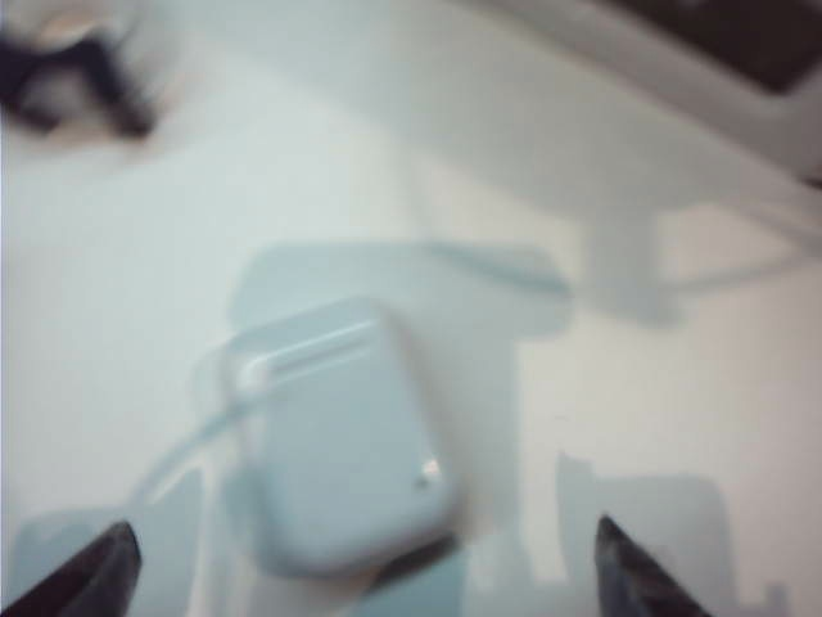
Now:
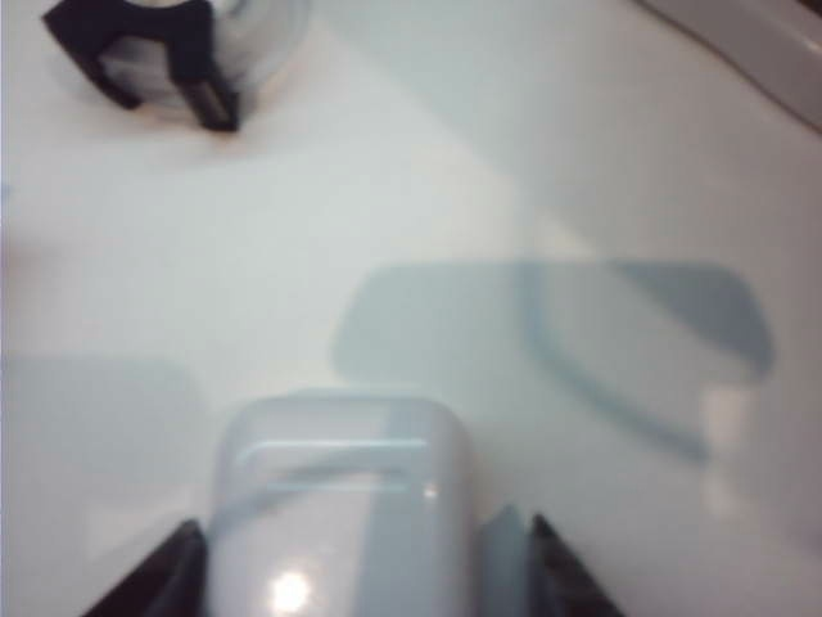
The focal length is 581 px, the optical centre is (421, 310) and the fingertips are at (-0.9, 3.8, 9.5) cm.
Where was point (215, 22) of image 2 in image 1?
[111, 53]
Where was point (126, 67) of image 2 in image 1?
[39, 103]
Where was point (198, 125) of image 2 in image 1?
[113, 137]
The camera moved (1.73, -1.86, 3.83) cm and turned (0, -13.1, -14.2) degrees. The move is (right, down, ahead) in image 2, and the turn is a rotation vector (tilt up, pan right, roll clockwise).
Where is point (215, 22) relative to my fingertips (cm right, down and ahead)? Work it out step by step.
Match in image 1: (111, 53)
Lens distortion: small
With the camera's turn undone = (111, 53) rotated by (0, 13.1, 14.2) degrees = (329, 25)
Parallax in x = 329 - 215 = 114 px
Pixels from centre = 329 - 421 = -92 px
Depth = (focal length * move right - pixels from centre * move ahead) / parallax = (581 * 1.73 - (-92) * 3.83) / 114 = (1005.13 - (-352.36)) / 114 = 1357.49 / 114 = 11.9 cm
Right of the camera = (x - centre x) * depth / focal length = (215 - 421) * 11.9 / 581 = -4.2 cm
Down from the camera = (y - centre y) * depth / focal length = (22 - 310) * 11.9 / 581 = -5.9 cm
Offset = (right, down, depth) - fingertips = (-4.2, -5.9, 11.9) - (-0.9, 3.8, 9.5) = (-3.3, -9.7, 2.4) cm
Would closing now pinch that exact spot? no
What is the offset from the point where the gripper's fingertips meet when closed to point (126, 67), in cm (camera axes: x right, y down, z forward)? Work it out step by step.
Match in image 1: (39, 103)
Lens distortion: small
With the camera's turn undone = (39, 103) rotated by (0, 13.1, 14.2) degrees = (259, 61)
Parallax in x = 259 - 126 = 133 px
Pixels from centre = 259 - 421 = -162 px
Depth = (focal length * move right - pixels from centre * move ahead) / parallax = (581 * 1.73 - (-162) * 3.83) / 133 = (1005.13 - (-620.46)) / 133 = 1625.59 / 133 = 12.2 cm
Right of the camera = (x - centre x) * depth / focal length = (126 - 421) * 12.2 / 581 = -6.2 cm
Down from the camera = (y - centre y) * depth / focal length = (67 - 310) * 12.2 / 581 = -5.1 cm
Offset = (right, down, depth) - fingertips = (-6.2, -5.1, 12.2) - (-0.9, 3.8, 9.5) = (-5.3, -8.9, 2.7) cm
Would closing now pinch that exact spot? no
